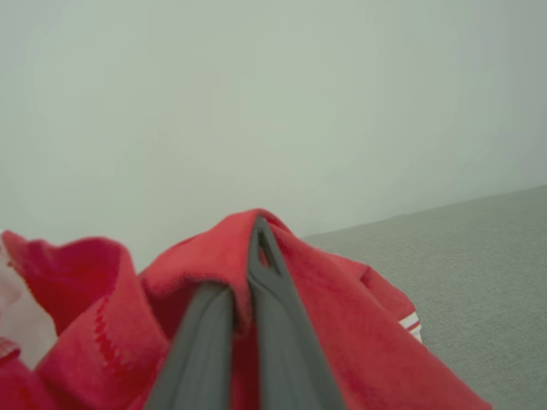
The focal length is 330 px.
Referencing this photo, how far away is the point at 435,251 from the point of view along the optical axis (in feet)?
1.457

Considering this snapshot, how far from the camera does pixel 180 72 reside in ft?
2.172

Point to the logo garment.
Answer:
(375,376)

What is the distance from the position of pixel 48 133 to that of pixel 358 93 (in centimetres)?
68.1

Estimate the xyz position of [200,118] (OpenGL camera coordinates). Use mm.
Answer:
(-160, 189, -710)

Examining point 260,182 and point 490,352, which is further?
point 260,182

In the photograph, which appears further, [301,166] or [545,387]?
[301,166]

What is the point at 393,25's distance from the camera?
72.7 cm

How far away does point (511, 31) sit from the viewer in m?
0.736

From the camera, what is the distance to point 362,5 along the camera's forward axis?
0.694m

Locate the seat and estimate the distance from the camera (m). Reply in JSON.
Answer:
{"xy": [543, 261], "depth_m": 0.396}

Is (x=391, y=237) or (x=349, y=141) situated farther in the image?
(x=349, y=141)

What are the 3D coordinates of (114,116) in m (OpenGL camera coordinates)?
(-0.335, 0.188, -0.665)

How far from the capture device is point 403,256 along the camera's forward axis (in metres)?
0.447

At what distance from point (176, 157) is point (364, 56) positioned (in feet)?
1.532

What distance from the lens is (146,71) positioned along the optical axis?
0.645 metres

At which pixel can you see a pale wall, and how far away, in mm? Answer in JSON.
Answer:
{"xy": [207, 80], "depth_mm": 682}

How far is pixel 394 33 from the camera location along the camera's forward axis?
2.412 feet

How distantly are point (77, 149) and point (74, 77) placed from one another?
0.150m

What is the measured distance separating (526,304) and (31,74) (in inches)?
33.14
